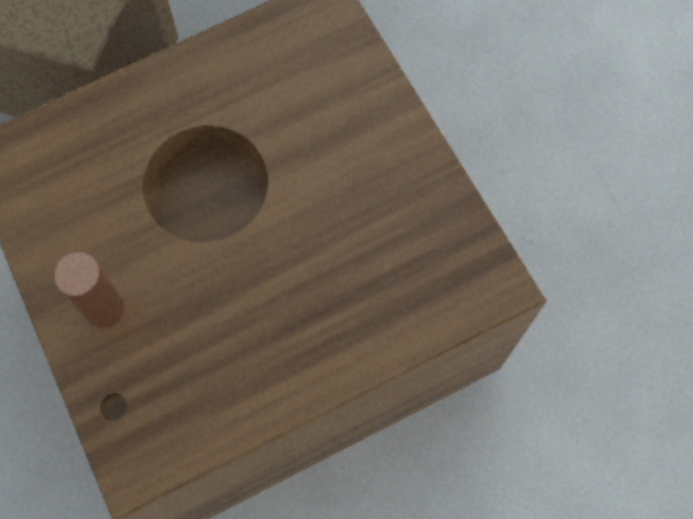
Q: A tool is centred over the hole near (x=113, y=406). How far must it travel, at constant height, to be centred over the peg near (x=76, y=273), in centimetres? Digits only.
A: 2.2
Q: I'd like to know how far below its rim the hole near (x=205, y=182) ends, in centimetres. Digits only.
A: 1.2
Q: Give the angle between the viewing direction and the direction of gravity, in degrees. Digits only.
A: 18
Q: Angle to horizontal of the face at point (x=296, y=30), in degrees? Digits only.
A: 0
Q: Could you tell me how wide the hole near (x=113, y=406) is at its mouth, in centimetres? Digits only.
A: 0.6
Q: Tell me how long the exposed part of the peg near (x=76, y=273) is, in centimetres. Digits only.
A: 2.7
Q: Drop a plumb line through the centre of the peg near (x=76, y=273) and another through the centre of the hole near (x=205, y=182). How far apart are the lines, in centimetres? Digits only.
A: 3.7
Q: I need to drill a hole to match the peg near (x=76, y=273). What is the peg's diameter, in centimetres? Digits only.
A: 0.9
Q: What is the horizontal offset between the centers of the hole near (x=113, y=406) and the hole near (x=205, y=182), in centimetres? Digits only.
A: 5.4
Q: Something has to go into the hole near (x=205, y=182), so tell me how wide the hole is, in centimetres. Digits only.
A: 2.9
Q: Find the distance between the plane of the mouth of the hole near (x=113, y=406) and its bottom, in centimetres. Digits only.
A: 0.3
